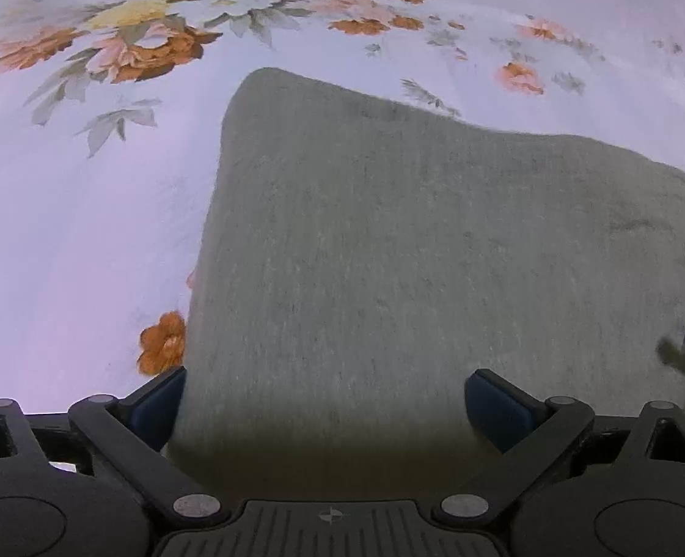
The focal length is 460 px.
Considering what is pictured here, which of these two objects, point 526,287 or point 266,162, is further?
point 266,162

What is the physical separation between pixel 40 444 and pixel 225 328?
80 mm

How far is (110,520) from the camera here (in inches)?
2.11

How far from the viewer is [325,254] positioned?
17.3 cm

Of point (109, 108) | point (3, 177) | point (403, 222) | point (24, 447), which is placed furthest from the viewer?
point (109, 108)

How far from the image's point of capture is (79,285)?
195 mm

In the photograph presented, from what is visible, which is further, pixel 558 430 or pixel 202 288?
pixel 202 288

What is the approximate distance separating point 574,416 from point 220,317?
4.53 inches

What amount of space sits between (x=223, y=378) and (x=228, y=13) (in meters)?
0.442

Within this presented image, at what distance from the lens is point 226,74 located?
339 mm

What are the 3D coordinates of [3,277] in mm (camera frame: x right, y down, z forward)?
(-179, 1, 194)

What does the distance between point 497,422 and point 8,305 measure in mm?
219

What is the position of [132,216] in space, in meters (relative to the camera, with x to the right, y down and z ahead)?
(-0.114, -0.033, 0.229)

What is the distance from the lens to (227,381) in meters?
0.138

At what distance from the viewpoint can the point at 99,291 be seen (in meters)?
0.194

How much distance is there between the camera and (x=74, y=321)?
0.182 metres

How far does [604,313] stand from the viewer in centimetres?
16.7
